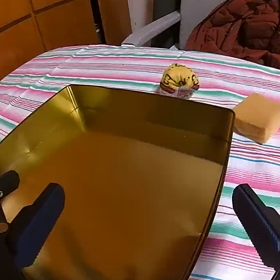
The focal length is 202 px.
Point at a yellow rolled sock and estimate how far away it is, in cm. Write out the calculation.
Position in the image: (180, 85)
Edge pixels: (161, 77), (199, 85)
Apparent size = √((199 − 161)² + (85 − 77)²) = 39 px
Real size ≈ 5.5 cm
Distance = focal length × real size / apparent size = 202 × 5.5 / 39 = 28.5 cm
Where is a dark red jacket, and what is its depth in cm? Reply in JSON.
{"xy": [263, 28], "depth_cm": 63.1}
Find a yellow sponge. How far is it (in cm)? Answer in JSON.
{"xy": [258, 117], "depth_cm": 22.7}
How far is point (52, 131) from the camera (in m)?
0.308
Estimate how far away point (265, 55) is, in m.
0.625
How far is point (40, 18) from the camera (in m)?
0.722
